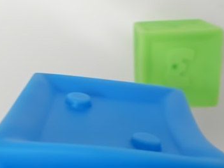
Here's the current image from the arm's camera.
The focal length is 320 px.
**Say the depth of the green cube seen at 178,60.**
The green cube seen at 178,60 sits about 22.0 cm away.

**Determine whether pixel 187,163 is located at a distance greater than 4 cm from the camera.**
yes

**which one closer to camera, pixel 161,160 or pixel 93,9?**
Should be pixel 161,160.

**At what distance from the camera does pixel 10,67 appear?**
Looks like 26.9 cm.

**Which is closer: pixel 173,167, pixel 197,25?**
Pixel 173,167 is closer to the camera.

